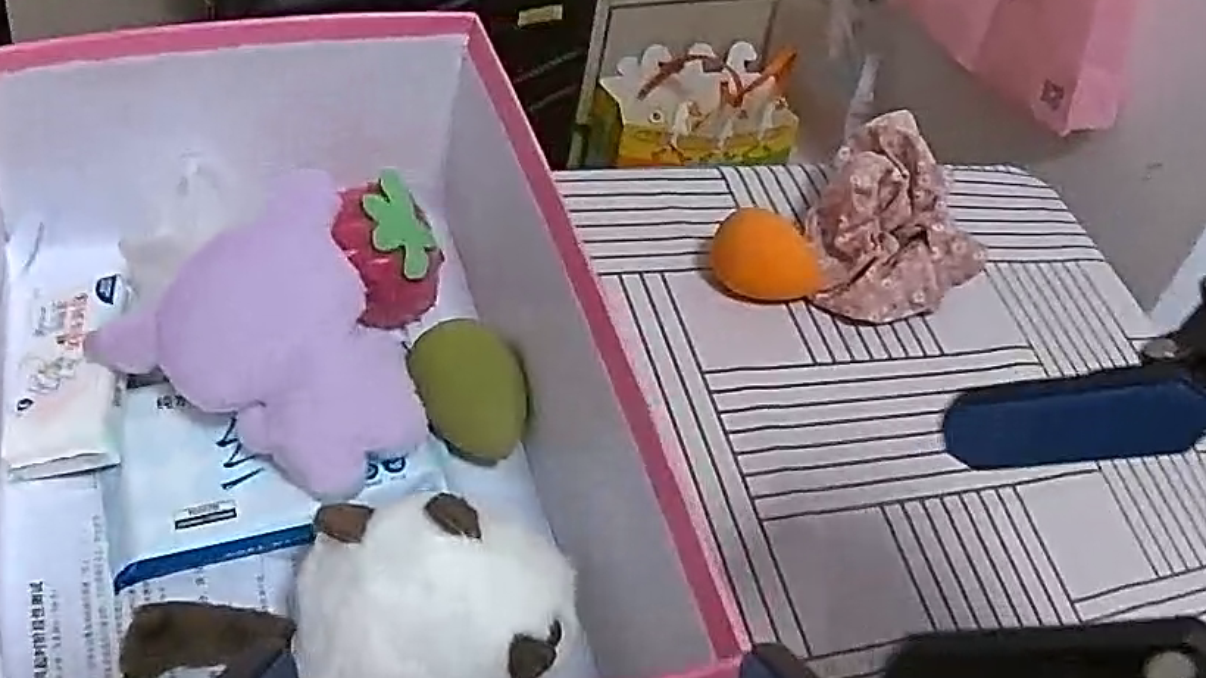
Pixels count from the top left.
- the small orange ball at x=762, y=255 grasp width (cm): 5
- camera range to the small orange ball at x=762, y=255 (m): 0.47
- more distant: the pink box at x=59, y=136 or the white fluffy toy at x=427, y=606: pink box
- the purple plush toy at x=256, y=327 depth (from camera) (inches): 14
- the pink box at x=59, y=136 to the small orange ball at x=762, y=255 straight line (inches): 12
